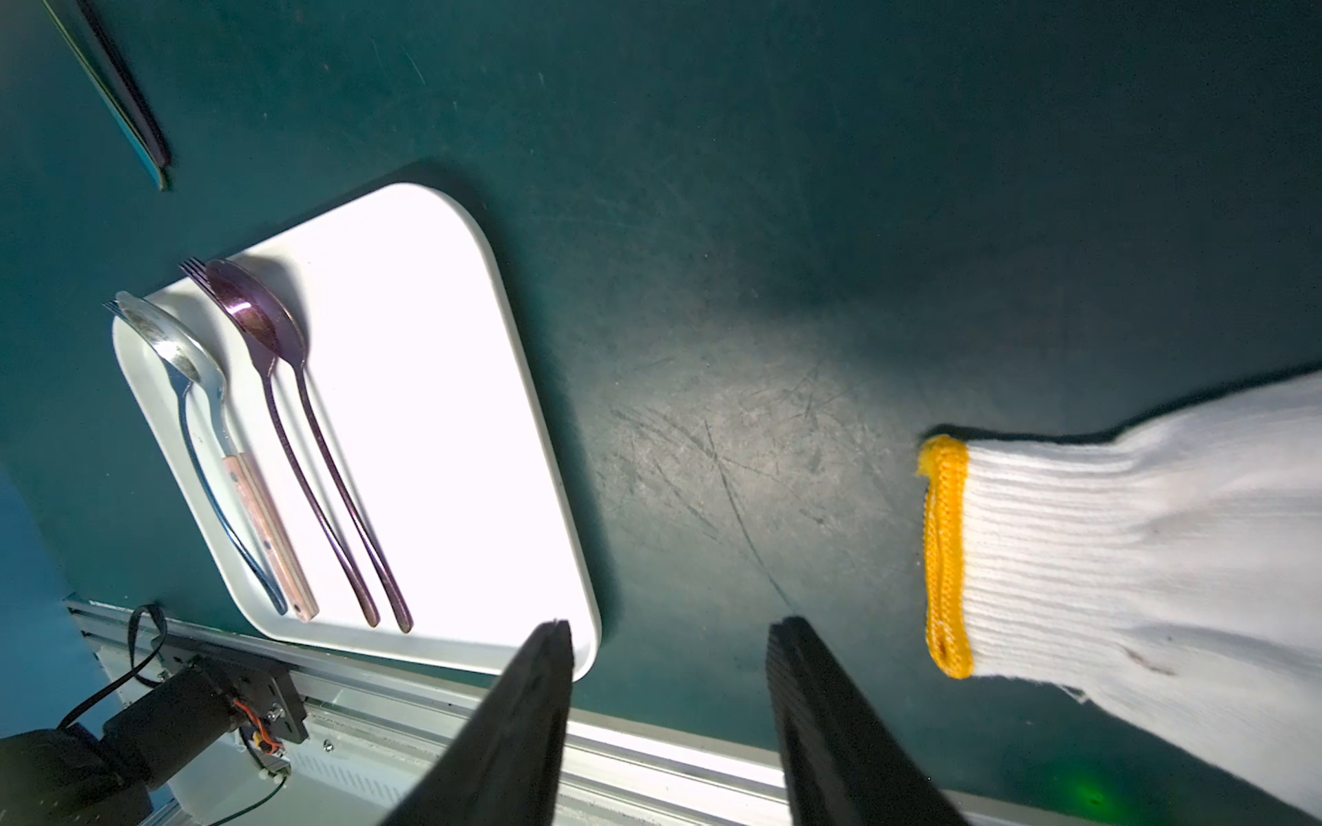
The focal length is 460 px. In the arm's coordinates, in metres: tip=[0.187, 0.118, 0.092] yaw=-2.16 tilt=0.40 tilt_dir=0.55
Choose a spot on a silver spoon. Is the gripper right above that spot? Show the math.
Silver spoon: pixel (162, 331)
Going straight down, the gripper lands at: (757, 480)
Offset right in the image ≈ -0.331 m
Offset up in the image ≈ 0.035 m
Image right, in the arm's axes = (cos(yaw), sin(yaw)) = (cos(-2.16), sin(-2.16)) = (-0.556, -0.831)
Image up, in the arm's axes = (-sin(yaw), cos(yaw)) = (0.831, -0.556)
Move = offset right × image right + offset up × image up = -0.331 × (-0.556, -0.831) + 0.035 × (0.831, -0.556) = (0.213, 0.256) m
Target = tip + move = (0.187, 0.118) + (0.213, 0.256) = (0.400, 0.374) m
Length of the move = √(0.213² + 0.256²) = 0.333 m
Lined up (within 0.02 m)? 0.333 ≥ 0.02, so no
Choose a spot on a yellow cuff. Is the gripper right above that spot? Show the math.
Yellow cuff: pixel (943, 460)
Going straight down, the gripper lands at: (757, 480)
Offset right in the image ≈ 0.057 m
Offset up in the image ≈ 0.020 m
Image right, in the arm's axes = (cos(yaw), sin(yaw)) = (cos(-2.16), sin(-2.16)) = (-0.556, -0.831)
Image up, in the arm's axes = (-sin(yaw), cos(yaw)) = (0.831, -0.556)
Move = offset right × image right + offset up × image up = 0.057 × (-0.556, -0.831) + 0.020 × (0.831, -0.556) = (-0.015, -0.058) m
Target = tip + move = (0.187, 0.118) + (-0.015, -0.058) = (0.172, 0.060) m
Length of the move = √((-0.015)² + (-0.058)²) = 0.060 m
Lined up (within 0.02 m)? 0.060 ≥ 0.02, so no
